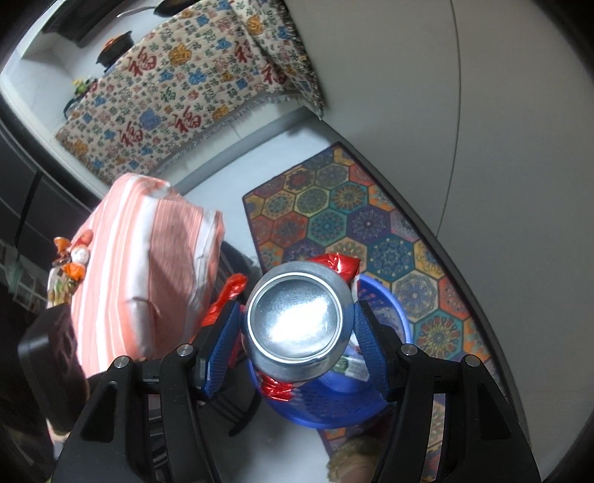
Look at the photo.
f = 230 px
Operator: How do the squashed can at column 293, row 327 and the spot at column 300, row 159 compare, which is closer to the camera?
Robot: The squashed can at column 293, row 327.
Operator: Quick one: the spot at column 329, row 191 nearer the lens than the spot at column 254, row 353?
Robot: No.
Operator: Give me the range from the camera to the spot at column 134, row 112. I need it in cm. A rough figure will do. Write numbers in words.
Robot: Sixty-five centimetres.
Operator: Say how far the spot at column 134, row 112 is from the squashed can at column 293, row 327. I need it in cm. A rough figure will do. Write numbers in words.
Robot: One hundred five centimetres.
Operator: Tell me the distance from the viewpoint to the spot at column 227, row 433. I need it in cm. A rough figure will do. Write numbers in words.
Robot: Forty-four centimetres.
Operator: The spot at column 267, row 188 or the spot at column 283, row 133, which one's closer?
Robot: The spot at column 267, row 188.
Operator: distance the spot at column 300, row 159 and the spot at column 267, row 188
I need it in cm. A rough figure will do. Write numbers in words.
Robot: Nineteen centimetres.
